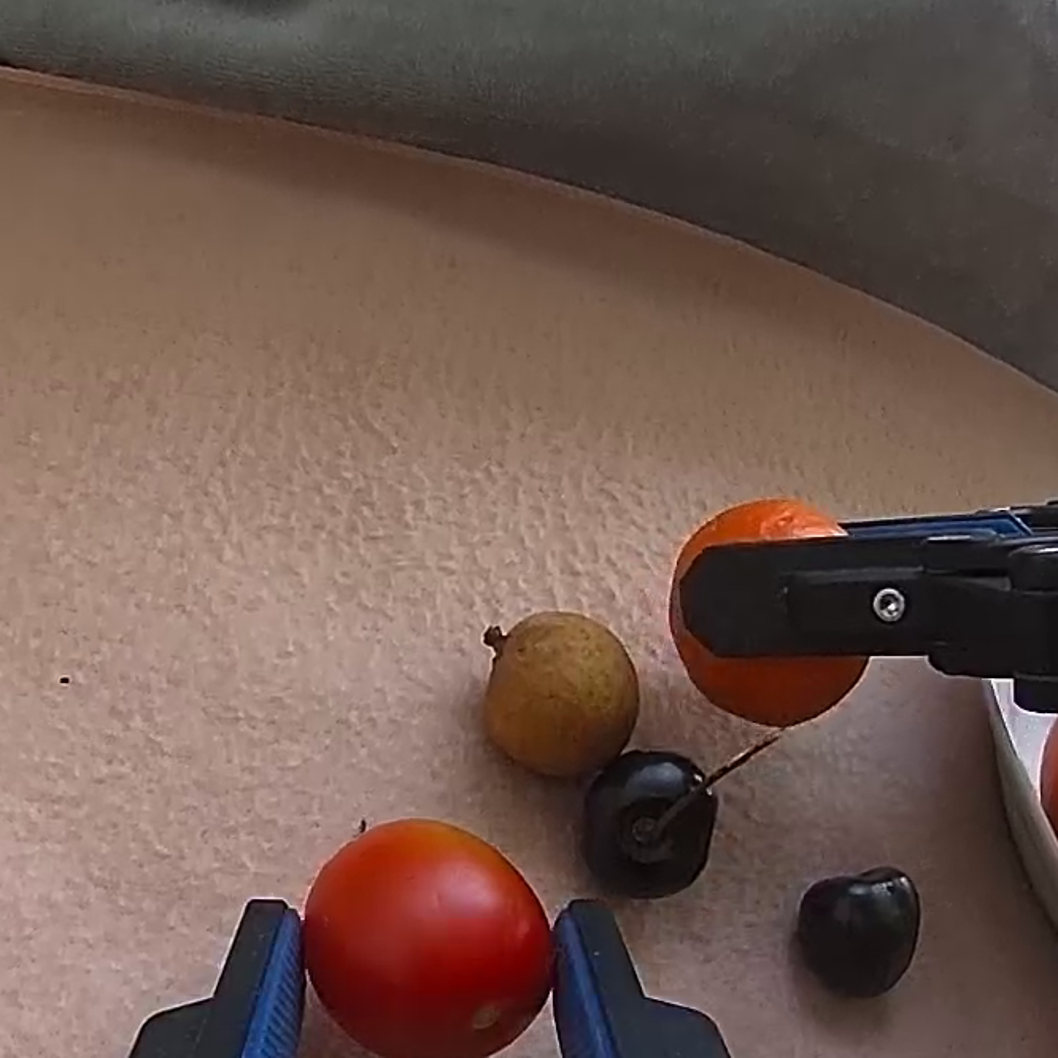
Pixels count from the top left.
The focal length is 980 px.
How much distance separates the camera from the red tomato at (426, 930)? Round it. Tell me briefly.
I'd say 0.11 m.
Looking at the red tomato at (426, 930), how wide is it? Round it. Tell me briefly.
The red tomato at (426, 930): about 0.03 m.
